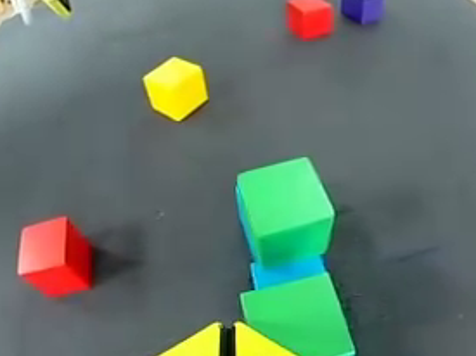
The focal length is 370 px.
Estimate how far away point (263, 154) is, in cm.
22.8
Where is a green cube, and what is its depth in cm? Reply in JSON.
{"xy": [286, 211], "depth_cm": 13.2}
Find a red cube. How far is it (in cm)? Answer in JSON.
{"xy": [54, 254], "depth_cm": 16.4}
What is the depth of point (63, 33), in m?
0.38
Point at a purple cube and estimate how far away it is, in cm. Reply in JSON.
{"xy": [362, 0], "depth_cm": 29.5}
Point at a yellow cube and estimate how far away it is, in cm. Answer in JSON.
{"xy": [173, 85], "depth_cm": 23.7}
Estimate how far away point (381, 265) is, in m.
0.18
